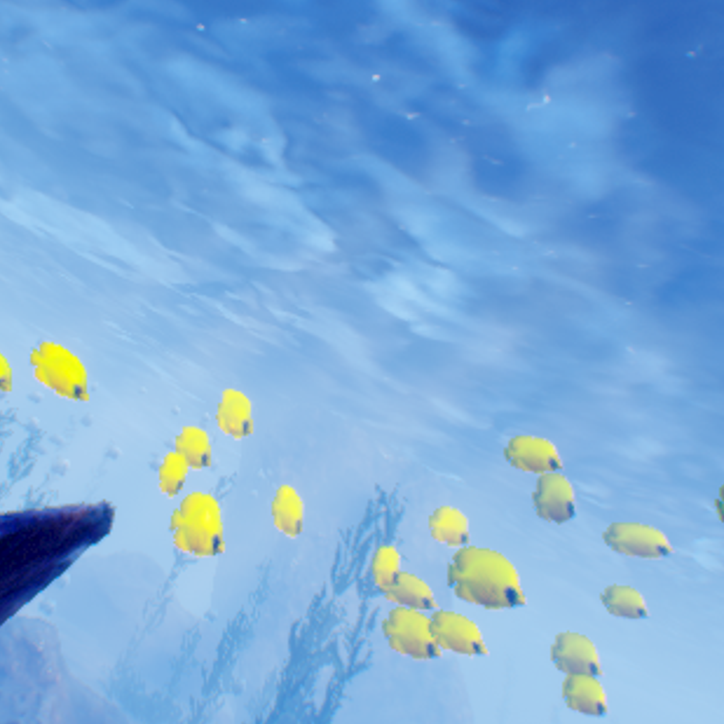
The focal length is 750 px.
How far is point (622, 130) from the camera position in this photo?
12.0 m

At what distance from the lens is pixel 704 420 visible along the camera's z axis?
2010 centimetres

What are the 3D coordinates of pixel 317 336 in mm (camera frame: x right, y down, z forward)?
(-1675, -957, 25592)

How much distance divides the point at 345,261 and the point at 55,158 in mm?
9330

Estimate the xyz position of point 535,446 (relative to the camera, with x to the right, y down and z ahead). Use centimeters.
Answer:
(169, 82, 819)

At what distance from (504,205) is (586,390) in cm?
787

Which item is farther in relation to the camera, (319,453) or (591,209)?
(319,453)

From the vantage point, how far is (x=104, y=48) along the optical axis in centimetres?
1481

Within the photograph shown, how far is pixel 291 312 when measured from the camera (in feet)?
80.6

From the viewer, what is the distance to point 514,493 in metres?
33.2

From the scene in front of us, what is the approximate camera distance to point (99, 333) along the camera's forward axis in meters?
38.9

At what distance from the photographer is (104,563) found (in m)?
30.7

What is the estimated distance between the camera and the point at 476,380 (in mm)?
23548

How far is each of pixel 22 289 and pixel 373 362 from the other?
865 inches

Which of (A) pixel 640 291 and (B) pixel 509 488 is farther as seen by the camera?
(B) pixel 509 488

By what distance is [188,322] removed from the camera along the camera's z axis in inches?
1190

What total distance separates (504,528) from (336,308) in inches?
830

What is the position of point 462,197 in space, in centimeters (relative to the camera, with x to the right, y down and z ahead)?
(187, -330, 1516)

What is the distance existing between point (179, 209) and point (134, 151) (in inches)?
100

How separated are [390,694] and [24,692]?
69.8 feet

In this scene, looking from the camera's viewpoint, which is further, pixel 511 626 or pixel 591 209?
pixel 511 626

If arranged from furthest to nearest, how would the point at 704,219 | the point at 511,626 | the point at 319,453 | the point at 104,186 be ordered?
1. the point at 511,626
2. the point at 319,453
3. the point at 104,186
4. the point at 704,219

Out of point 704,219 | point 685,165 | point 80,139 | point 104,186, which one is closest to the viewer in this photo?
point 685,165
